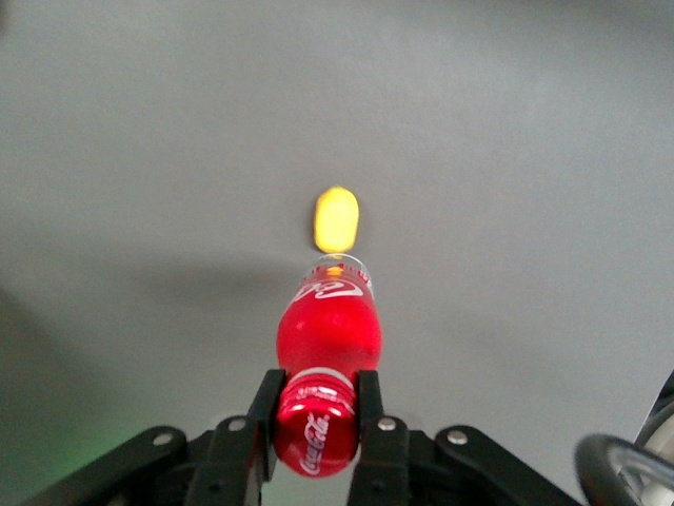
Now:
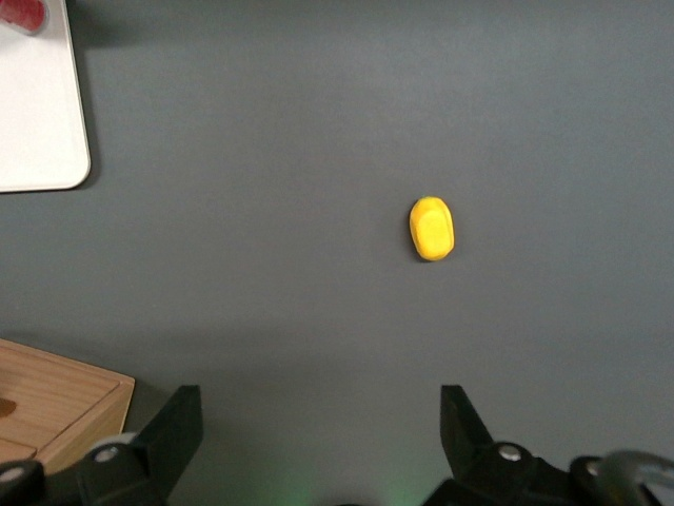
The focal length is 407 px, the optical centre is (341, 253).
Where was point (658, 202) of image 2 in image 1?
[554, 271]
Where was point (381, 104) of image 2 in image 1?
[328, 77]
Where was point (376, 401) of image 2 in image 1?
[228, 369]
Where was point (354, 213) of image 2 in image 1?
[265, 176]
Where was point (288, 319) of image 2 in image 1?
[163, 260]
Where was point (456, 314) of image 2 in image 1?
hidden
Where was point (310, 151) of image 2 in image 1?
[240, 96]
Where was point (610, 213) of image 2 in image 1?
[508, 265]
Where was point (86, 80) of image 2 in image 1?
out of view
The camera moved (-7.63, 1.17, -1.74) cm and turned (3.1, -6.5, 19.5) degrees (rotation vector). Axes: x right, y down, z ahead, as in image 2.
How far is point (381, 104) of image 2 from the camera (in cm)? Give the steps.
Match in image 1: (328, 77)
Lens distortion: small
With the camera's turn undone = (328, 77) rotated by (-3.1, 6.5, -19.5) degrees = (320, 109)
Disparity in x = 320 − 381 = -61 px
Pixels from centre = 320 − 341 = -21 px
Depth = (focal length × move right − pixels from centre × move ahead) ÷ disparity = (407 × (-7.63) − (-21) × (-1.74)) ÷ (-61) = (-3105.41 − 36.54) ÷ (-61) = -3141.95 ÷ (-61) = 51.5 cm
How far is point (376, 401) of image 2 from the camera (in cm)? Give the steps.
Match in image 1: (228, 369)
Lens distortion: small
With the camera's turn undone = (228, 369) rotated by (-3.1, 6.5, -19.5) degrees = (322, 414)
Disparity in x = 322 − 376 = -54 px
Pixels from centre = 322 − 341 = -19 px
Depth = (focal length × move right − pixels from centre × move ahead) ÷ disparity = (407 × (-7.63) − (-19) × (-1.74)) ÷ (-54) = (-3105.41 − 33.06) ÷ (-54) = -3138.47 ÷ (-54) = 58.1 cm
